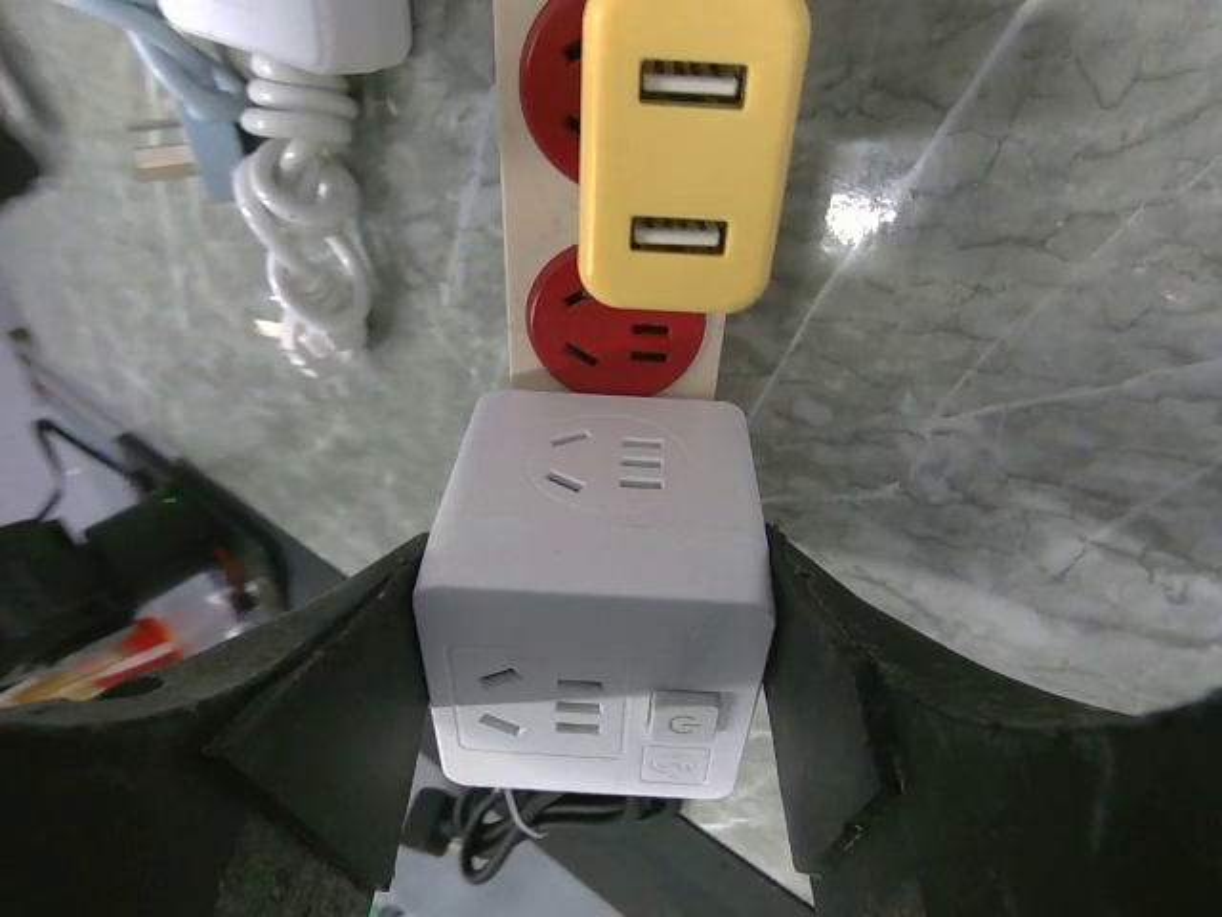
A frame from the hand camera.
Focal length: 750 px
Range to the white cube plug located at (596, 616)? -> 12.0 centimeters
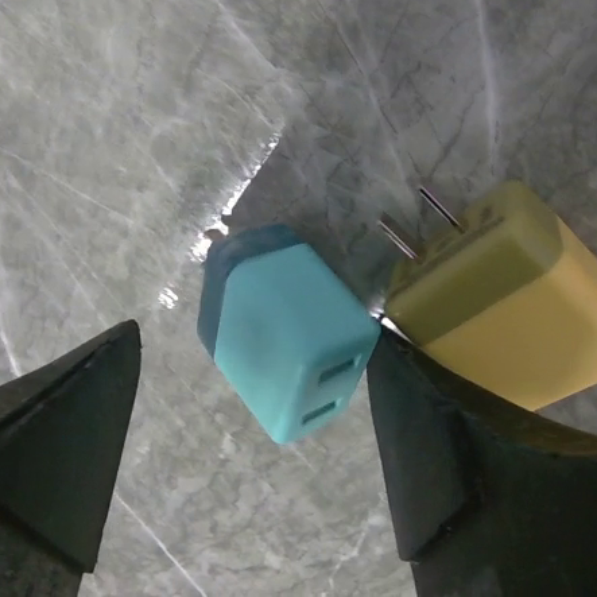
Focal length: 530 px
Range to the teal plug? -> 11.6 centimeters
